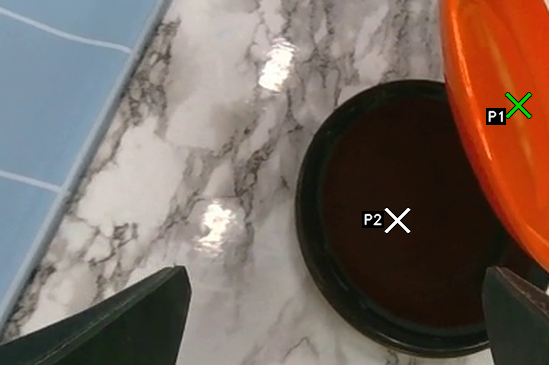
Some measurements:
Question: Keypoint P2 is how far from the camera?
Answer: 301 millimeters.

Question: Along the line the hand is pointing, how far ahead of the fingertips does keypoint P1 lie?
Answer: 118 millimeters.

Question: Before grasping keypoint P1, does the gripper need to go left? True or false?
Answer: False.

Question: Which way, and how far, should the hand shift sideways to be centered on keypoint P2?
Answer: Right: 28 millimeters.

